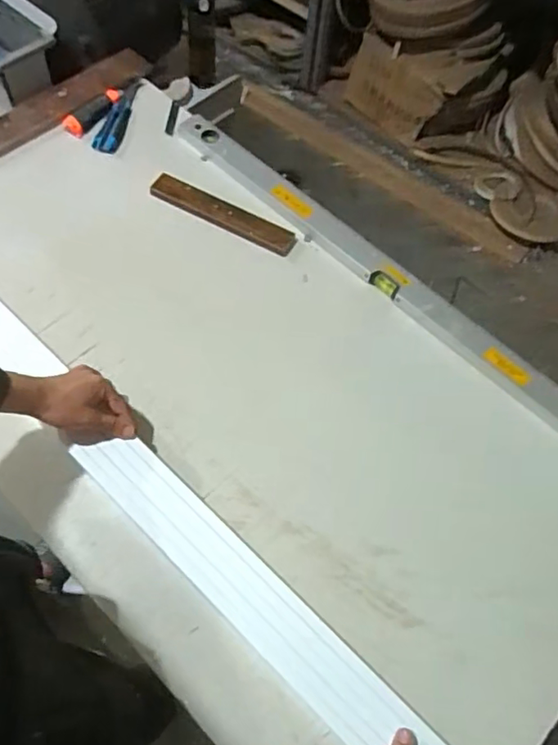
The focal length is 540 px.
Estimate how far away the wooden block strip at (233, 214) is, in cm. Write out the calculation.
Opposite edges: (153, 183), (294, 247)
Physical span across the line of sight ≈ 26.7 cm
Apparent span = √((294 − 153)² + (247 − 183)²) = 155 px
Distance from the camera = focal length × physical span ÷ apparent span = 540 × 26.7 ÷ 155 = 93.0 cm
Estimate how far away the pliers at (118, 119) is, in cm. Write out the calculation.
Opposite edges: (137, 84), (100, 152)
Physical span across the line of sight ≈ 14.7 cm
Apparent span = √((137 − 100)² + (152 − 84)²) = 77 px
Distance from the camera = focal length × physical span ÷ apparent span = 540 × 14.7 ÷ 77 = 103.1 cm
